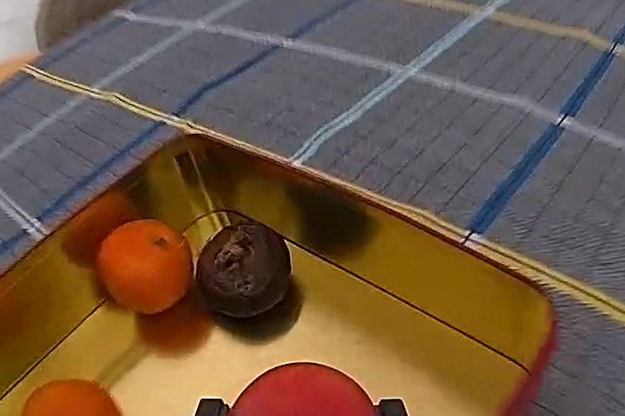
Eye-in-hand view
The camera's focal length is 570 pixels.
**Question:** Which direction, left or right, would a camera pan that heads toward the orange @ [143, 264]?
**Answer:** left

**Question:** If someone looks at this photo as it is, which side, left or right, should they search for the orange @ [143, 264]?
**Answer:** left

